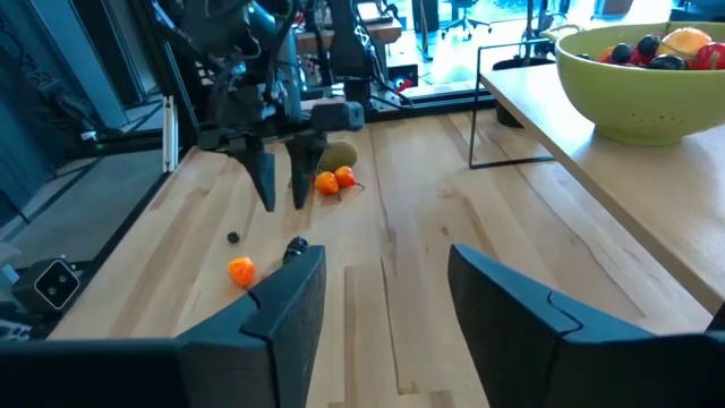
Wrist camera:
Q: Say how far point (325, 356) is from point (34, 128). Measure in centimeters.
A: Roughly 304.9 cm.
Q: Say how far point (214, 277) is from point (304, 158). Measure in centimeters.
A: Roughly 18.3 cm.
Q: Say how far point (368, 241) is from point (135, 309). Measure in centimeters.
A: Roughly 27.4 cm.
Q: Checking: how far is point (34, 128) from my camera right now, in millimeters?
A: I'd say 2412 mm.
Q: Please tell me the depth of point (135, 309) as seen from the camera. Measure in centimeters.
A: 40.4 cm or so.
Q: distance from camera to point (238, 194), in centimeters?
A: Maybe 58.4 cm.
